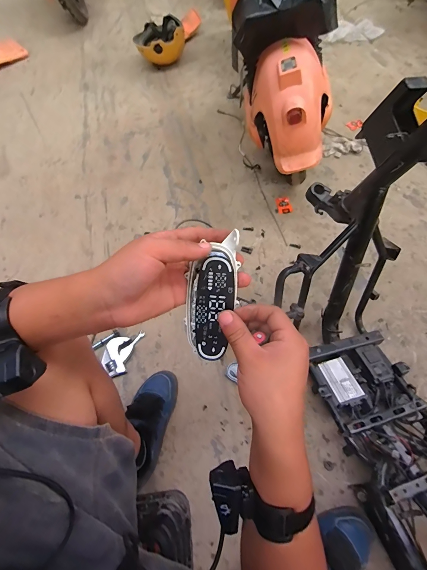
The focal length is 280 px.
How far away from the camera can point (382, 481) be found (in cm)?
56.8

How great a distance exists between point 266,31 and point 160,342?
883 mm

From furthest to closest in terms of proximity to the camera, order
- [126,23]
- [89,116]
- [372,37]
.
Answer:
[126,23] → [372,37] → [89,116]

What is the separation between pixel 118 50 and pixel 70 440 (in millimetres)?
2110

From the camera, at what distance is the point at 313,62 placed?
73.1 cm

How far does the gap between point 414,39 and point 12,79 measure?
221.5 centimetres

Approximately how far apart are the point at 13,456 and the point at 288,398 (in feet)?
0.977

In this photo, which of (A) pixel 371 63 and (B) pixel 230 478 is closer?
(B) pixel 230 478

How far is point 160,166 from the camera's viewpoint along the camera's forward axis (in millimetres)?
1154

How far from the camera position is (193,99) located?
1.369 meters

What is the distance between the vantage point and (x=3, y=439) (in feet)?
0.976

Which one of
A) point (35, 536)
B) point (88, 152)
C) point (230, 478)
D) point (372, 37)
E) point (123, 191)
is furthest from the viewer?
point (372, 37)

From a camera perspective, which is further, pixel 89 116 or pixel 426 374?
pixel 89 116

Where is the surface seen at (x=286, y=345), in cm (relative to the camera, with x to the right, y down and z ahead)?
(7.0, 5.8, 26.8)

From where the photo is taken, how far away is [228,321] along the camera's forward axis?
11.32 inches

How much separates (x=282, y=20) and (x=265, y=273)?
2.171 ft

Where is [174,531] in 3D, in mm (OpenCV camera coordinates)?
(-78, 494, 561)

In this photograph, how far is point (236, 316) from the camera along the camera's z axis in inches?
11.33

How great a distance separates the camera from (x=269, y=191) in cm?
107.0

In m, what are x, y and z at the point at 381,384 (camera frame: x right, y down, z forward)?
(0.420, 0.247, 0.698)

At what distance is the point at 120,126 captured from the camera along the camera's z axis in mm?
1296

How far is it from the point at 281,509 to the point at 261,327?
0.176 meters

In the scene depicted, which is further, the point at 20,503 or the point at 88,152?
the point at 88,152
